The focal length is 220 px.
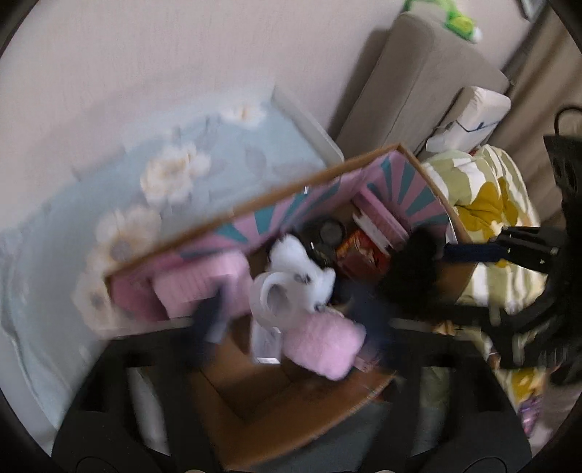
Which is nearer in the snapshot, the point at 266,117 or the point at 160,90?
the point at 160,90

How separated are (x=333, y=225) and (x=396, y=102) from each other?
0.346 meters

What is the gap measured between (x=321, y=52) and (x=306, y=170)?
0.259m

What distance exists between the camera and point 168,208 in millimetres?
248

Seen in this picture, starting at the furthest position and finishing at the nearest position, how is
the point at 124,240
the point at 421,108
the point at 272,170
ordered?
the point at 421,108, the point at 272,170, the point at 124,240

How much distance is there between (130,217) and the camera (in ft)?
0.753

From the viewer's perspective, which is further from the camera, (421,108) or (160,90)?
(421,108)

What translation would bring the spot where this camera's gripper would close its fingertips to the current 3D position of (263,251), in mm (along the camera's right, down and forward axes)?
(-29, -15, 121)

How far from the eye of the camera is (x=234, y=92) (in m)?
0.325

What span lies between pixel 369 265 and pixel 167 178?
0.903 feet

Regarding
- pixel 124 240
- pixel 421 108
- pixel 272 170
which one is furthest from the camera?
pixel 421 108

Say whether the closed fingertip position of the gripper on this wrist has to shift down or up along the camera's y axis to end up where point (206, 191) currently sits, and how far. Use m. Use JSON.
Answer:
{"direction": "up", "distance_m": 0.089}

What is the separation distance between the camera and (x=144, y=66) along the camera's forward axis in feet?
0.632

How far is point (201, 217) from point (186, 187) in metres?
0.047

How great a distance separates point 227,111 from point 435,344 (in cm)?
39.5

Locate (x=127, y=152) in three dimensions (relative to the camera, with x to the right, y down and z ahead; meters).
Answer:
(-0.248, -0.124, 0.261)

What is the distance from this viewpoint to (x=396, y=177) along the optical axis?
26.0 centimetres

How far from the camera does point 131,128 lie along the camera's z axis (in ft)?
0.840

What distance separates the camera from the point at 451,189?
1.507ft

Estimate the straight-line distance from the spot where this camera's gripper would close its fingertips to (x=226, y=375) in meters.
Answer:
0.145

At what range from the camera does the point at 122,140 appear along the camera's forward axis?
259mm

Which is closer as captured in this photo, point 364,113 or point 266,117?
point 266,117

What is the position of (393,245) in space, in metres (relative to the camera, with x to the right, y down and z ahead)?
(0.129, 0.014, 0.256)

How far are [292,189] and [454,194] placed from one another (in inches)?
19.92

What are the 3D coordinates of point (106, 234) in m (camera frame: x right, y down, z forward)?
(-0.231, 0.001, 0.215)

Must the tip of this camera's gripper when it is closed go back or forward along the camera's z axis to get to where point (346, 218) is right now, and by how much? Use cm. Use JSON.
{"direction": "forward", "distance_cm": 15.5}

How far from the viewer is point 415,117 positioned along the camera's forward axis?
431mm
